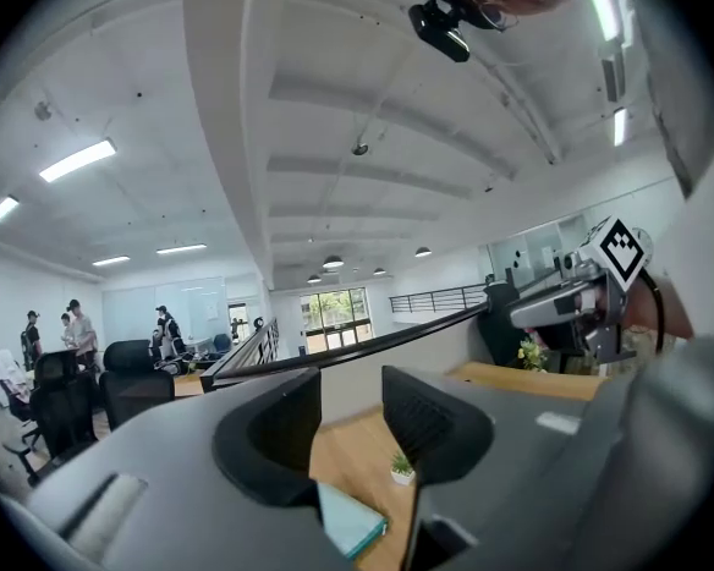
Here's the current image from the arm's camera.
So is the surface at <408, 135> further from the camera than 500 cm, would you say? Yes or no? No.
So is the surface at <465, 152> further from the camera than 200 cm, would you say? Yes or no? Yes.
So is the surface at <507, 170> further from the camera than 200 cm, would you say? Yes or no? Yes.
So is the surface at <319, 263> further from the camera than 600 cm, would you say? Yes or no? Yes.
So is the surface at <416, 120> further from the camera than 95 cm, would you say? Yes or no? Yes.
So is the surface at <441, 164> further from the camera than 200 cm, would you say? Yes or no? Yes.
